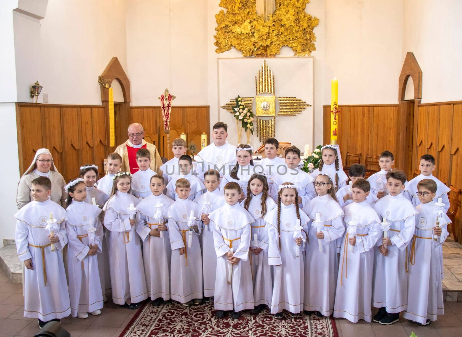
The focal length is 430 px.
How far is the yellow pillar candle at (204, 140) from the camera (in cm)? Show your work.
Endpoints: (203, 133), (203, 148)
Real size: about 31.4 cm
Size in the image = 148 - 133 = 15 px
Depth = focal length * real size / size in the image = 430 * 31.4 / 15 = 900.1 cm
